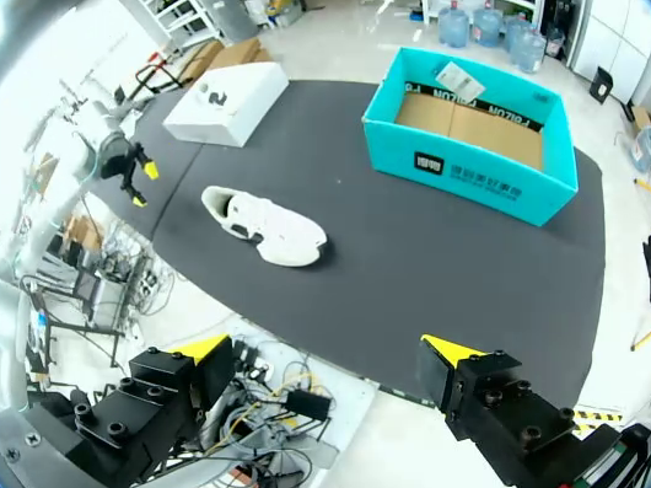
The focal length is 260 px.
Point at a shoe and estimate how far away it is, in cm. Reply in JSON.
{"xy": [289, 240], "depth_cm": 47.7}
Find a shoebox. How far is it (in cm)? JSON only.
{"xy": [225, 105], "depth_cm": 74.9}
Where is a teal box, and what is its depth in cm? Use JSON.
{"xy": [432, 160], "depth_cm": 42.5}
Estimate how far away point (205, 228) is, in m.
0.633
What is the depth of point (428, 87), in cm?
54.5
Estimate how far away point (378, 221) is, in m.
0.515
